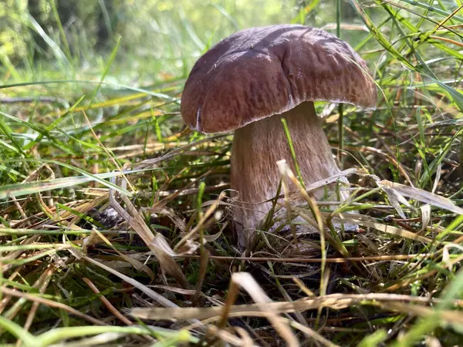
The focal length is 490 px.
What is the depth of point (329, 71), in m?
0.256
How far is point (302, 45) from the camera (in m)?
0.261
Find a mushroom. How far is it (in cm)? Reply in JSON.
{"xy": [268, 97], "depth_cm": 25.1}
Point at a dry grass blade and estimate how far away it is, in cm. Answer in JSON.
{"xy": [281, 307], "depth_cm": 19.3}
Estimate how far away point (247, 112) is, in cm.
25.3
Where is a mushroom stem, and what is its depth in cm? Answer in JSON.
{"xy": [265, 159], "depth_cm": 29.6}
